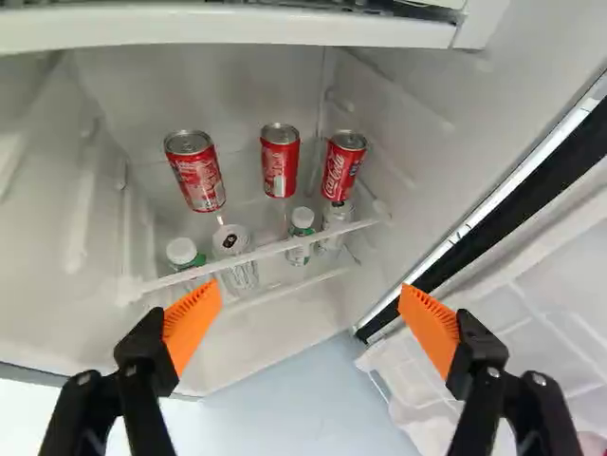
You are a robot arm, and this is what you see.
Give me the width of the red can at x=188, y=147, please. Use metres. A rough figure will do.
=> 0.05 m
